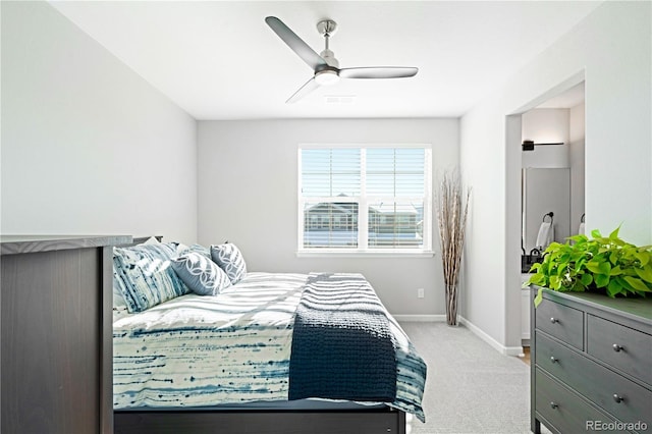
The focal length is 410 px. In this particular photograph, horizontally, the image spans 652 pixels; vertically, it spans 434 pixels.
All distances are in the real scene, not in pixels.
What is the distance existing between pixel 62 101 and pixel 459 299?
447 cm

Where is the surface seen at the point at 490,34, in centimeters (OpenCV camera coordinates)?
(113, -125, 282)

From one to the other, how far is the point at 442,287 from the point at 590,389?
3.32 metres

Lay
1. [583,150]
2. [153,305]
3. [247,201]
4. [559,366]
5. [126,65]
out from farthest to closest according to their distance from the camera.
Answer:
[247,201] > [583,150] > [126,65] > [153,305] > [559,366]

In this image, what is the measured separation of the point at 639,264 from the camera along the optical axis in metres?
1.87

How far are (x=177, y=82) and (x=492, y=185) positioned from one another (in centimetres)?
318

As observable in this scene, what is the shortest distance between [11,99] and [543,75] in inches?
136

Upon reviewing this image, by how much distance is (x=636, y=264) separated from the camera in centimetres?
188

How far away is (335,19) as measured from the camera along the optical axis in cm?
261

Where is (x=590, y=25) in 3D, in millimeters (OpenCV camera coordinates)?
(1651, -1193, 2564)

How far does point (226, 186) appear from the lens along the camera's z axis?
5203 millimetres

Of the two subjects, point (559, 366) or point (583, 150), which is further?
point (583, 150)

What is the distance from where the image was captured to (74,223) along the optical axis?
2668mm

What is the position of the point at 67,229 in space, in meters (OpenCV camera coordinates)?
(-1.64, 0.08, 2.61)

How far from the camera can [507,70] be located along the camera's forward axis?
11.6 ft

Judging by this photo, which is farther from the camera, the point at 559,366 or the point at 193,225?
the point at 193,225

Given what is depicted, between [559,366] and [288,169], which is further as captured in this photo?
[288,169]

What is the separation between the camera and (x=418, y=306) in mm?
5145

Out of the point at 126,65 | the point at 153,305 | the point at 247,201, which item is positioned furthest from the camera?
the point at 247,201

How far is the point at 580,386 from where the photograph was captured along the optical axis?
191 cm

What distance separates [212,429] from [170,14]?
93.9 inches

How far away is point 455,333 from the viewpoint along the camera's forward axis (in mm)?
4523

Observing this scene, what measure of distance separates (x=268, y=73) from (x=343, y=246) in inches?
96.1
